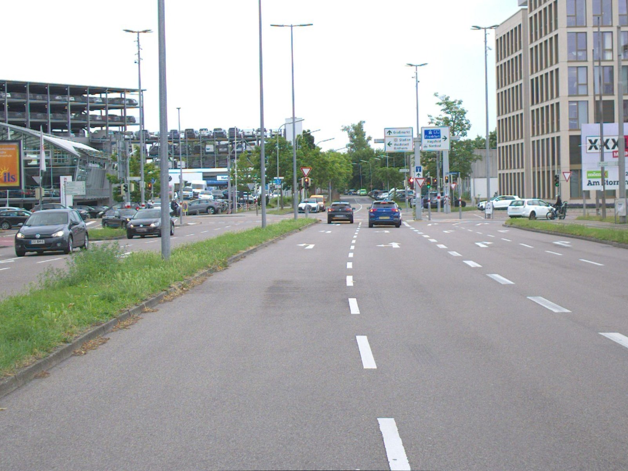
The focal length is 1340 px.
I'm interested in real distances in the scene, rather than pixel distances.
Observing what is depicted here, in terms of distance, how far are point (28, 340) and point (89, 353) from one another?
46.9 inches

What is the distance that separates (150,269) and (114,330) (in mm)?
8212

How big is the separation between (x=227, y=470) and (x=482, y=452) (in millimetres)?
1611

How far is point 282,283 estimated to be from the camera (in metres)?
23.8

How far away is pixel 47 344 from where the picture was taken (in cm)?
1236

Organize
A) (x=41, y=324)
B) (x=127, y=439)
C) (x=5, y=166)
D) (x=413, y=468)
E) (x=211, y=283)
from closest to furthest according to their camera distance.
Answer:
(x=413, y=468) → (x=127, y=439) → (x=41, y=324) → (x=211, y=283) → (x=5, y=166)

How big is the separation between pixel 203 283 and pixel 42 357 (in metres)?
12.1

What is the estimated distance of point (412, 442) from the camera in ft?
27.9

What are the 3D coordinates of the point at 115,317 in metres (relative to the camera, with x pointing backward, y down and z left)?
(-15.85, 0.96, 2.34)

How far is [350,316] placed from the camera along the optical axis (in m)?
17.5

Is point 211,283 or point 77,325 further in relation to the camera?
point 211,283

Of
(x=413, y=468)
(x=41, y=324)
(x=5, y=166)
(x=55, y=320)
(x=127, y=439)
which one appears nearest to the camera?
(x=413, y=468)

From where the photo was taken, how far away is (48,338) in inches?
496

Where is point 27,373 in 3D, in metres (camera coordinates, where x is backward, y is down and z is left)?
(-10.94, 1.12, 2.33)

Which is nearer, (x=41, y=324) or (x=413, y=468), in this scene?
(x=413, y=468)

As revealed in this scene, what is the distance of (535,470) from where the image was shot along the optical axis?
7.64 metres

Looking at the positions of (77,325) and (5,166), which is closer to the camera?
(77,325)

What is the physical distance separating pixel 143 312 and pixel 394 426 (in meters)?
8.93

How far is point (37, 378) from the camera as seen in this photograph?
1116 centimetres

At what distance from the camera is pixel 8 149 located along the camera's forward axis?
252 feet

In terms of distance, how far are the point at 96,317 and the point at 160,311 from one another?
274 centimetres

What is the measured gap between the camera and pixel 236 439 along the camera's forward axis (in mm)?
8537

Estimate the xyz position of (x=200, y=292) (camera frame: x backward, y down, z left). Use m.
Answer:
(-21.83, 0.92, 1.85)
